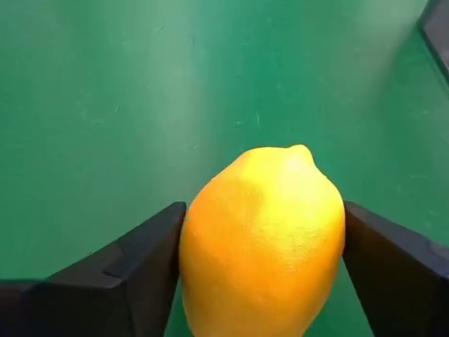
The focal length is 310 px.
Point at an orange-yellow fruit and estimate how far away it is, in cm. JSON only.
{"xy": [263, 238], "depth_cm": 8.0}
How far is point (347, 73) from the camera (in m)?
0.181
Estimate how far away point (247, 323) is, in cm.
7.9
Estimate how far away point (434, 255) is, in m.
0.067
